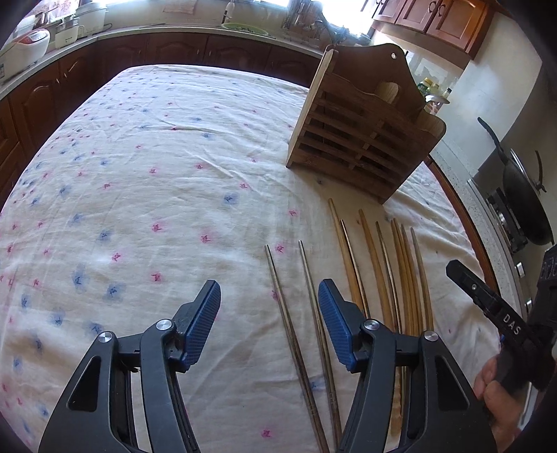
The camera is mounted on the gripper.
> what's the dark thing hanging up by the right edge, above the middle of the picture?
it's a dark pan with a long handle.
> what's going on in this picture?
a black gripper is over a floral white cloth with several long thin sticks and a slatted wooden holder on it, in what looks like a kitchen.
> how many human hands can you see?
there's one human hand in view.
> Which one is less deep in the scene, the spot at [330, 369] or the slatted wooden utensil holder @ [362, 139]?
the spot at [330, 369]
> How much distance separates the camera from the table @ [156, 174]?
17.5 cm
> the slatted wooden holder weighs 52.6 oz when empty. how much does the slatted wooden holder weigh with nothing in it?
it weighs 52.6 oz when empty.
> So how far away from us is the spot at [341, 129] in this picture?
18.8 cm
> how far is it the table @ [156, 174] to the slatted wooden utensil holder @ [362, 139]
20.4 cm
